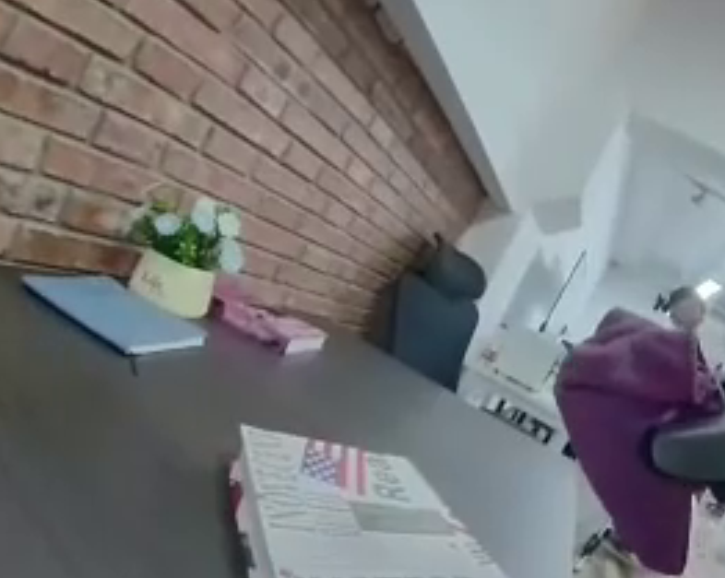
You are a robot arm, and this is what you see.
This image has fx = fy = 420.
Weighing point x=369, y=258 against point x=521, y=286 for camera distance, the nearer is point x=369, y=258.
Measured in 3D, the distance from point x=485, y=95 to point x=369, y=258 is 0.6 m.
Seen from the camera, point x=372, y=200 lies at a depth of 1.2 m.
